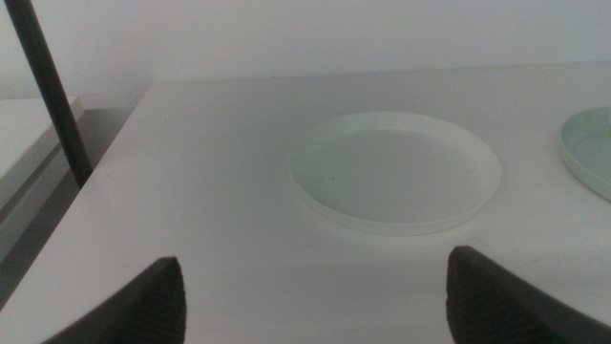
The approach-axis offset between the TCP and the dark pole at <60, 115> is 31.4 cm.
With respect to the fingers, the dark pole at <60, 115> is located on the left.
Right now, the white bowl at <395, 172> is 29.9 cm from the gripper tips.
